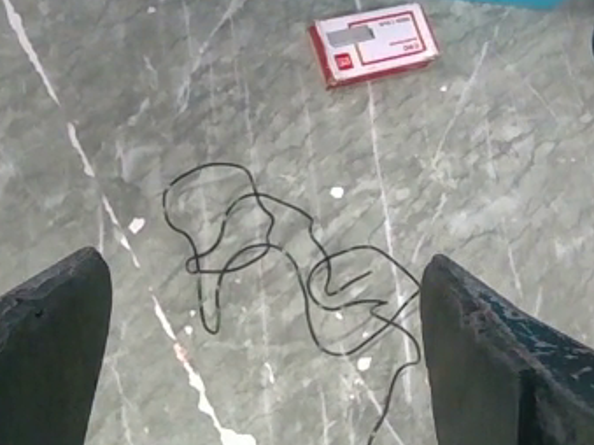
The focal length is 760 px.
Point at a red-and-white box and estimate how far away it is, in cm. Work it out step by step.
Pixel: (375, 42)
Opposite edges: (367, 13), (381, 77)
Size in the image = sqrt((381 - 367)^2 + (77 - 13)^2) = 66 px
Real size: about 3.8 cm
Depth = focal length * real size / size in the image = 760 * 3.8 / 66 = 43.8 cm
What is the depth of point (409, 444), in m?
0.405
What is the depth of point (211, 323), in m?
0.391
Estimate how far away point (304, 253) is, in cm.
41.3
